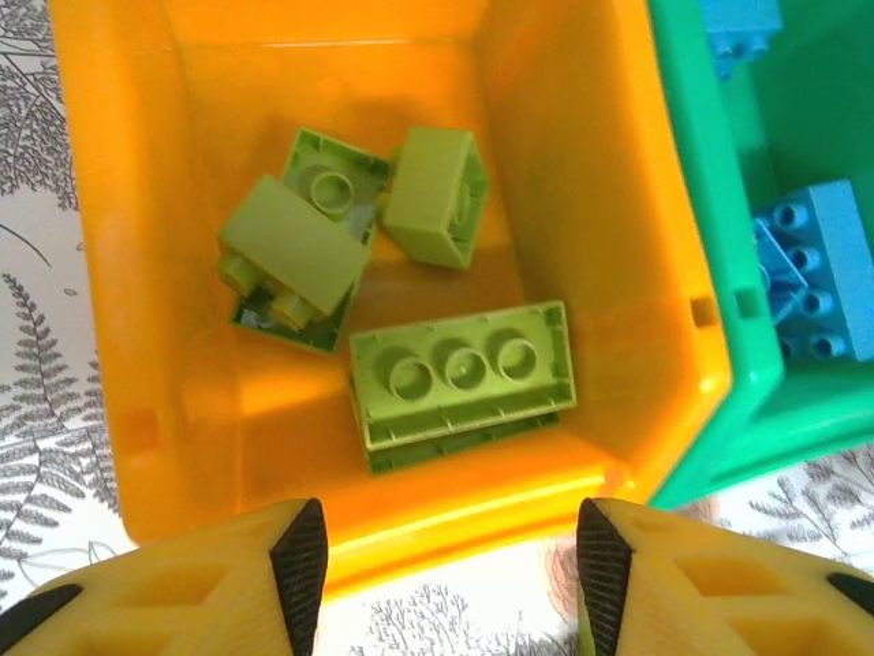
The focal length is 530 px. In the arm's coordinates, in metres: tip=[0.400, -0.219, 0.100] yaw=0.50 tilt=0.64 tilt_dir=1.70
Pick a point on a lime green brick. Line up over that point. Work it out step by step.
Lime green brick: at (439, 192)
Spot straight below the gripper: (403, 485)
Error right in the image ≈ 0.009 m
Error up in the image ≈ 0.079 m
Image right, in the arm's axes = (cos(yaw), sin(yaw)) = (cos(0.50), sin(0.50)) = (0.878, 0.479)
Image up, in the arm's axes = (-sin(yaw), cos(yaw)) = (-0.479, 0.878)
Move = error right × image right + error up × image up = 0.009 × (0.878, 0.479) + 0.079 × (-0.479, 0.878) = (-0.030, 0.074) m
Goal = tip + move = (0.400, -0.219) + (-0.030, 0.074) = (0.370, -0.145) m
Distance to move = √((-0.030)² + 0.074²) = 0.080 m
Lined up before the move (within 0.02 m)? 0.080 ≥ 0.02, so no
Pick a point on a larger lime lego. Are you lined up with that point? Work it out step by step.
Larger lime lego: at (478, 372)
Spot straight below the gripper: (403, 485)
Error right in the image ≈ 0.023 m
Error up in the image ≈ 0.030 m
Image right, in the arm's axes = (cos(yaw), sin(yaw)) = (cos(0.50), sin(0.50)) = (0.878, 0.479)
Image up, in the arm's axes = (-sin(yaw), cos(yaw)) = (-0.479, 0.878)
Move = error right × image right + error up × image up = 0.023 × (0.878, 0.479) + 0.030 × (-0.479, 0.878) = (0.006, 0.037) m
Goal = tip + move = (0.400, -0.219) + (0.006, 0.037) = (0.406, -0.182) m
Distance to move = √(0.006² + 0.037²) = 0.037 m
Lined up (within 0.02 m)? 0.037 ≥ 0.02, so no
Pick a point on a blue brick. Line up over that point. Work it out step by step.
Blue brick: at (817, 226)
Spot straight below the gripper: (403, 485)
Error right in the image ≈ 0.147 m
Error up in the image ≈ 0.081 m
Image right, in the arm's axes = (cos(yaw), sin(yaw)) = (cos(0.50), sin(0.50)) = (0.878, 0.479)
Image up, in the arm's axes = (-sin(yaw), cos(yaw)) = (-0.479, 0.878)
Move = error right × image right + error up × image up = 0.147 × (0.878, 0.479) + 0.081 × (-0.479, 0.878) = (0.090, 0.142) m
Goal = tip + move = (0.400, -0.219) + (0.090, 0.142) = (0.490, -0.077) m
Distance to move = √(0.090² + 0.142²) = 0.168 m
Lined up before the move (within 0.02 m)? 0.168 ≥ 0.02, so no
